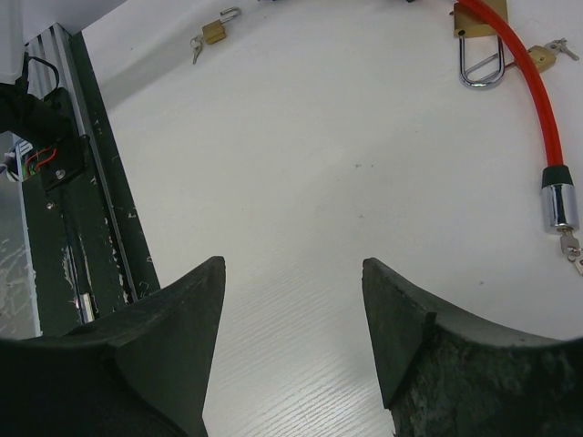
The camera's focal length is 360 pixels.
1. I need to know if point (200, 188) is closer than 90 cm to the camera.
Yes
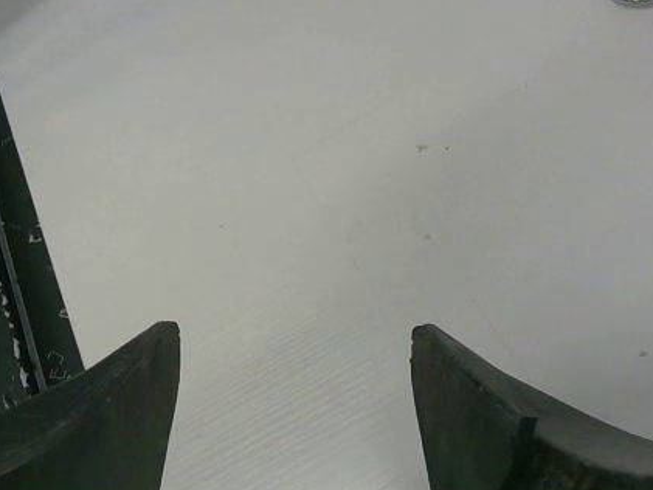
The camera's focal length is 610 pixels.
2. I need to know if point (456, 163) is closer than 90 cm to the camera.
Yes
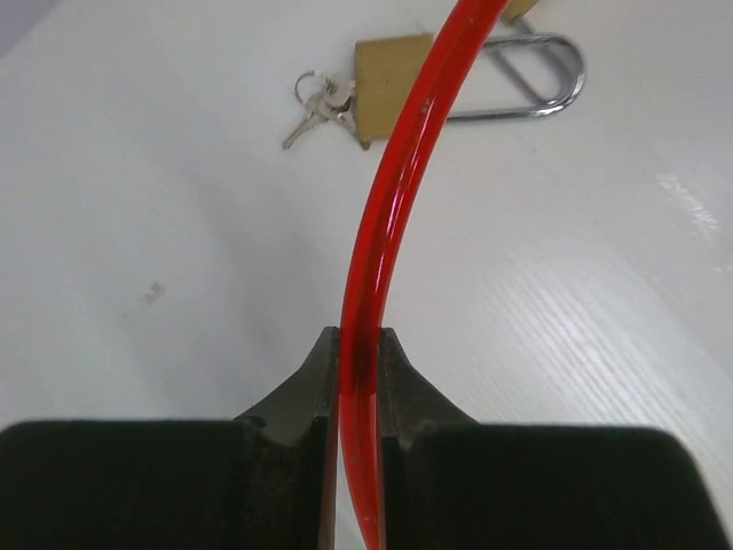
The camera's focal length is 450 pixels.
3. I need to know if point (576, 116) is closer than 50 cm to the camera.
Yes
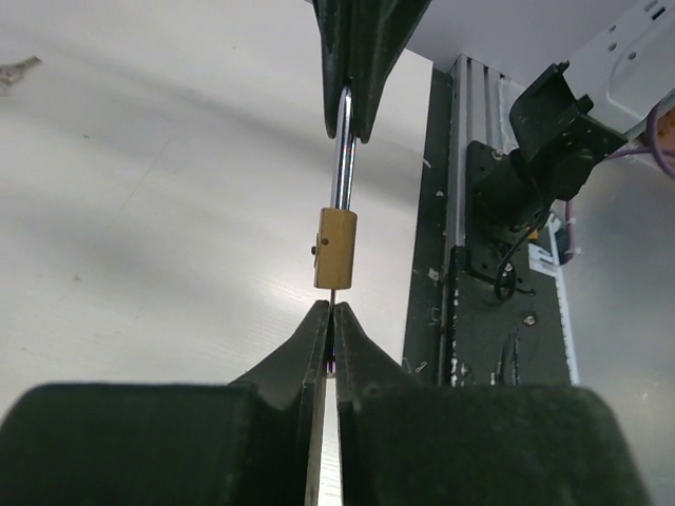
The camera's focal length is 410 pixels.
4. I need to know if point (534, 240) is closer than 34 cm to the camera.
No
